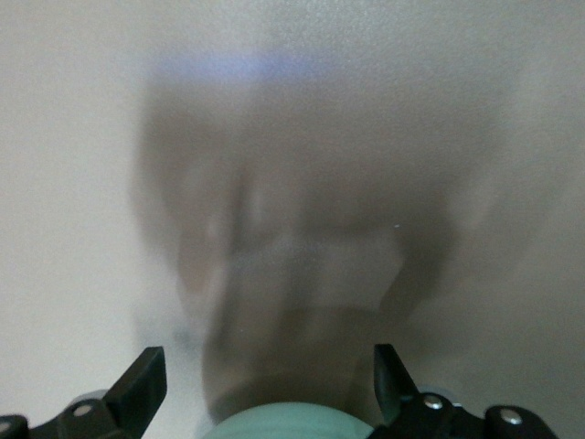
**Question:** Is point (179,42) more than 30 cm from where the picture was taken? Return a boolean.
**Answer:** false

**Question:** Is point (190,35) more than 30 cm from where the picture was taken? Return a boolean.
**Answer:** false

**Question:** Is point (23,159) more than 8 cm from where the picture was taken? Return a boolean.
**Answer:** true

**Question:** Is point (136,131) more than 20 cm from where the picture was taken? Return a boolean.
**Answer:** false

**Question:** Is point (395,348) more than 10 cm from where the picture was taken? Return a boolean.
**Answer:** true

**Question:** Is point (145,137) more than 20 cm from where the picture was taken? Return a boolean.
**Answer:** false

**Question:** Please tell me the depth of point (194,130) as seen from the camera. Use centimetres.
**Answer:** 12.7

